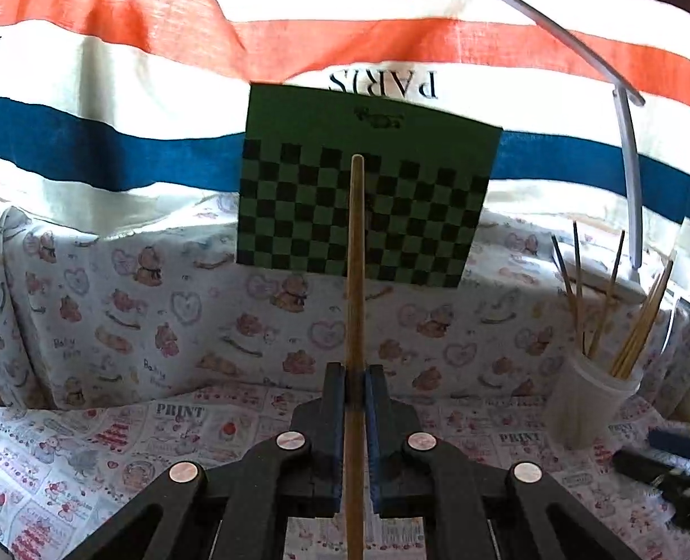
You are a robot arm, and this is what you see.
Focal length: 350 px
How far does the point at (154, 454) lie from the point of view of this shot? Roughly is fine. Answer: 10 inches
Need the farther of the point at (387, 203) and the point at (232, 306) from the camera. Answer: The point at (232, 306)
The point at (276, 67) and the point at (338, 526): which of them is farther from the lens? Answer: The point at (276, 67)
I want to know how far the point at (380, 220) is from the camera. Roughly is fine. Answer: 9 inches
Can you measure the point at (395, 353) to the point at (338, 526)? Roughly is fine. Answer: 7 inches
